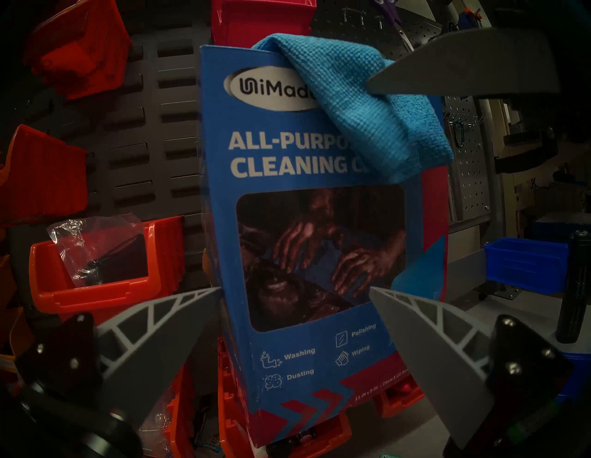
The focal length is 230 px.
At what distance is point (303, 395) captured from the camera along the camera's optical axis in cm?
13.1

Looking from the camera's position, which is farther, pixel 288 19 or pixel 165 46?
pixel 165 46

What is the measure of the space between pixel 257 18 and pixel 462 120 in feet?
1.602

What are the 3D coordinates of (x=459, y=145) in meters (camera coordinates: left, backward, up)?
(-0.352, -0.431, 0.180)

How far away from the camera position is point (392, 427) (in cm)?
25.7

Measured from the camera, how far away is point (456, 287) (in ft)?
1.371

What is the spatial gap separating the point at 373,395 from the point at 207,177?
18.7 cm

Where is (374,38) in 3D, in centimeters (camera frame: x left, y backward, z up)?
(-15.1, -36.7, 36.5)

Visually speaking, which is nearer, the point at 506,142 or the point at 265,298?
the point at 265,298

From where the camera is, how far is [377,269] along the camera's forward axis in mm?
145

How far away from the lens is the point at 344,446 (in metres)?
0.244

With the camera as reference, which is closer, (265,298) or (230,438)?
(265,298)

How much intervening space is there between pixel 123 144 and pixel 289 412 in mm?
343

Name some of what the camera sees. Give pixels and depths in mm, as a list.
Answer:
- upright blue box [288, 223]: 121 mm

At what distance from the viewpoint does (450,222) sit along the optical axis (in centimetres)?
43.3

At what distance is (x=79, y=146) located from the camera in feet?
0.785

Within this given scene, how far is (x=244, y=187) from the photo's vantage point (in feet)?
0.364

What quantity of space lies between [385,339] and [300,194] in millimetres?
118
